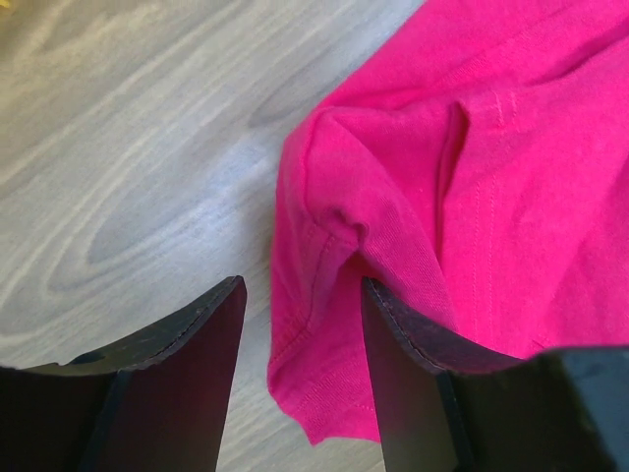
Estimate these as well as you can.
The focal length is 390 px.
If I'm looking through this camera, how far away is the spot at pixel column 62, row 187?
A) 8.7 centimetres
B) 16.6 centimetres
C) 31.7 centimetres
B
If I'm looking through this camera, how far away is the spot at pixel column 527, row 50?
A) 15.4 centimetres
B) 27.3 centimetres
A
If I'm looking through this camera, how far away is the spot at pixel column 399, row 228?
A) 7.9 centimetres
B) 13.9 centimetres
B
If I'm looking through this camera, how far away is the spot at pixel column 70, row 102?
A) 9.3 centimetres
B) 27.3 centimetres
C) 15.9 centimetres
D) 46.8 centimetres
C
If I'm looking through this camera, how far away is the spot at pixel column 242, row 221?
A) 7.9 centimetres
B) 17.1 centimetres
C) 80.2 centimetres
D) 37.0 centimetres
B
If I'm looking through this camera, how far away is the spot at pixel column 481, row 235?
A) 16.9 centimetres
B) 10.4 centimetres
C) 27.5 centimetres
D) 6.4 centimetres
A
